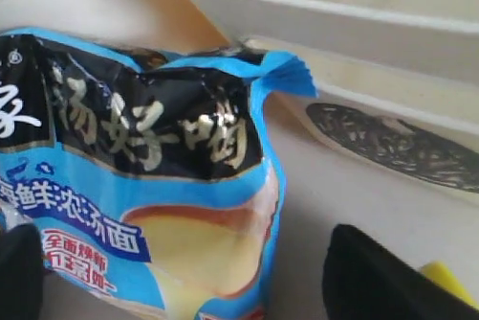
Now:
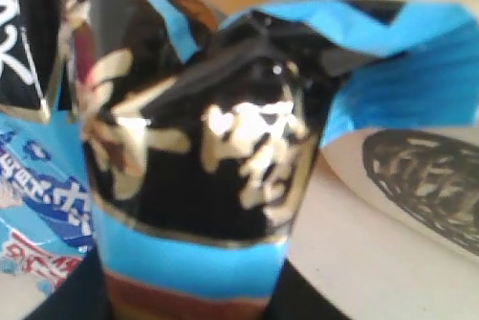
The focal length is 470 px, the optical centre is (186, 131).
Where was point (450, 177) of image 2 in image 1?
[356, 126]
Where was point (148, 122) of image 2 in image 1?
[156, 132]
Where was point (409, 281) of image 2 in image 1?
[375, 202]
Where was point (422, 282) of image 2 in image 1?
[383, 201]
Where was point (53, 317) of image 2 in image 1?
on the gripper
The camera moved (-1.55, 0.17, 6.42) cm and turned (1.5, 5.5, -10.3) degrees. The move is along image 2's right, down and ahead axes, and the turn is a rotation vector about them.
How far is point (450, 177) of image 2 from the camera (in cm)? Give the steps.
Match in image 1: (356, 126)
Lens distortion: small
Without the rotation = (356, 126) rotated by (-1.5, -5.5, 10.3) degrees = (304, 164)
Disparity in x = 304 - 450 = -146 px
Pixels from centre = 304 - 186 = 118 px
Depth = (focal length × move right - pixels from centre × move ahead) / disparity = (470 × (-1.55) - 118 × 6.42) / (-146) = (-728.5 - 757.56) / (-146) = -1486.06 / (-146) = 10.2 cm
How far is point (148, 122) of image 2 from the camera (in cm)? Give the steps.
Match in image 1: (156, 132)
Lens distortion: small
Without the rotation = (156, 132) rotated by (-1.5, -5.5, 10.3) degrees = (110, 135)
Disparity in x = 110 - 148 = -38 px
Pixels from centre = 110 - 186 = -76 px
Depth = (focal length × move right - pixels from centre × move ahead) / disparity = (470 × (-1.55) - (-76) × 6.42) / (-38) = (-728.5 - (-487.92)) / (-38) = -240.58 / (-38) = 6.3 cm
